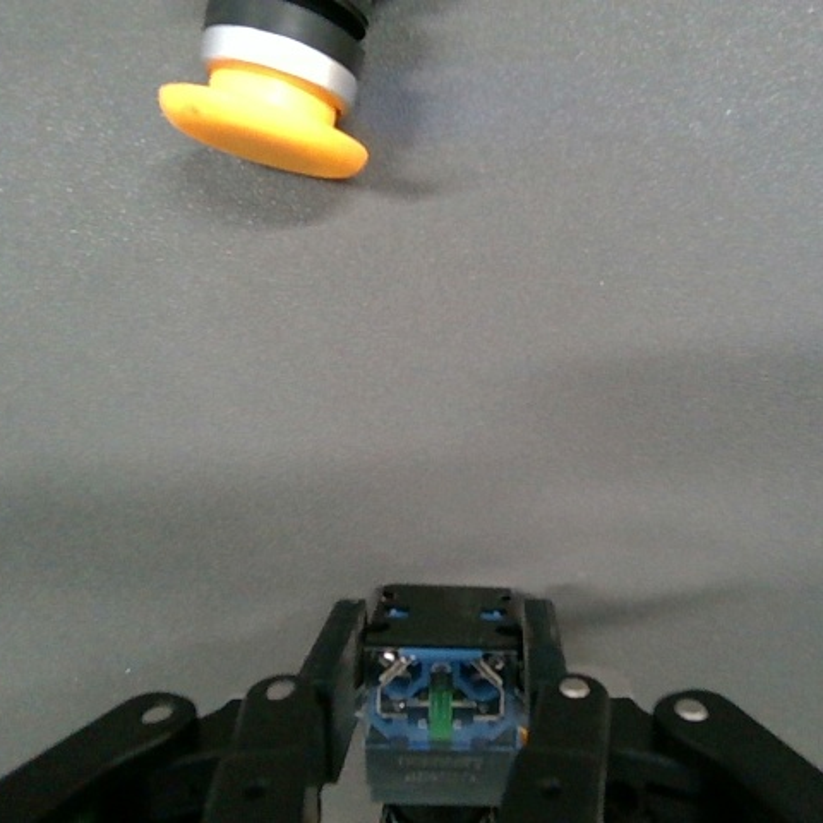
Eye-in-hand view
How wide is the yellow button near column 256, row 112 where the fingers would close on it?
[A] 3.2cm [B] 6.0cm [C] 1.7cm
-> C
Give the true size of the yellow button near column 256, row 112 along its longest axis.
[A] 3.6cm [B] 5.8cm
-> A
